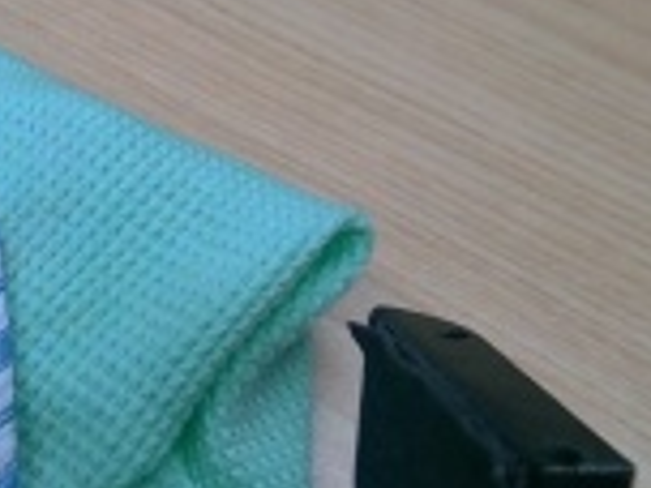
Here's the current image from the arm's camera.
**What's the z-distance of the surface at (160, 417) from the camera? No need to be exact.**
Maybe 0.12m.

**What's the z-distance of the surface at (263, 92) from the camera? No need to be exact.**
Maybe 0.19m.

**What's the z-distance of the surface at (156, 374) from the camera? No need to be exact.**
Maybe 0.12m.

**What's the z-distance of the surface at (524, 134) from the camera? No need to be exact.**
Maybe 0.19m.

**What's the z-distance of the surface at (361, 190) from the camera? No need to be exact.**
Maybe 0.18m.

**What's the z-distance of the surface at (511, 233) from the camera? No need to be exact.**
Maybe 0.18m.

